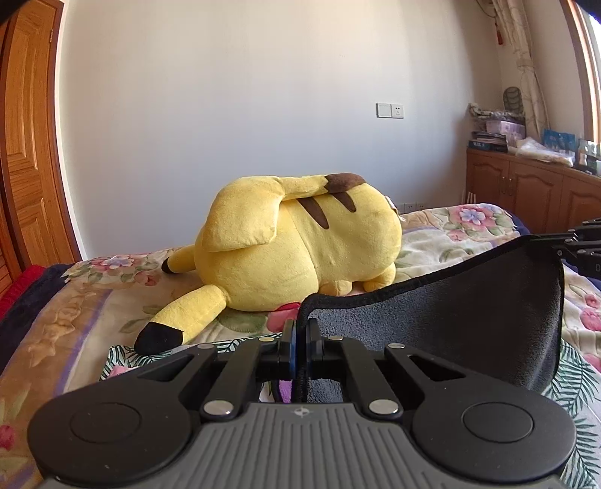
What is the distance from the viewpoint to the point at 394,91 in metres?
1.32

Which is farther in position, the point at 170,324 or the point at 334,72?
the point at 334,72

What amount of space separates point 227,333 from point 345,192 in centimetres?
31.9

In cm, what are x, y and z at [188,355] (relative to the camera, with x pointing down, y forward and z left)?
(3.2, 8.4, 3.8)

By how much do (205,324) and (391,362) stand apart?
369 millimetres

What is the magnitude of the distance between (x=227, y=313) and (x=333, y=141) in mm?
1222

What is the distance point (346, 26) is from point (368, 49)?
0.602 ft

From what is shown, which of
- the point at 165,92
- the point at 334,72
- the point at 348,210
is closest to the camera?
the point at 348,210

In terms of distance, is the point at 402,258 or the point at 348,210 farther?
the point at 402,258

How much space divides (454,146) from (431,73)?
49.2 centimetres

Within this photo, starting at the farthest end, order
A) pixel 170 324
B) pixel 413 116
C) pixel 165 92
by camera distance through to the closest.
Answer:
pixel 413 116 → pixel 165 92 → pixel 170 324

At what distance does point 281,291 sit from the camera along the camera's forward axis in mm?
451

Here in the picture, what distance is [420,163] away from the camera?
1.52 m

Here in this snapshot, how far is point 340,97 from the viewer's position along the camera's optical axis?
1.30 metres

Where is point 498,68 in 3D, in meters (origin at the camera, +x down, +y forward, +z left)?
(-1.393, 1.280, -1.415)

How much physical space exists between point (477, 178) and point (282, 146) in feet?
4.04

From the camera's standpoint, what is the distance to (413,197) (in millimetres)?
1604

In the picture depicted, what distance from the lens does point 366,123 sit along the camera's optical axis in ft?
4.52

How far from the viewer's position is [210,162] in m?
1.33

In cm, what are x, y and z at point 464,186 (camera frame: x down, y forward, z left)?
(-49.8, 162.5, -108.7)

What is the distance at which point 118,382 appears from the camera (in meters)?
0.06

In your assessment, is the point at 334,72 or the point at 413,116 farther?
the point at 413,116

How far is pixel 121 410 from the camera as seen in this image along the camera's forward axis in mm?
50
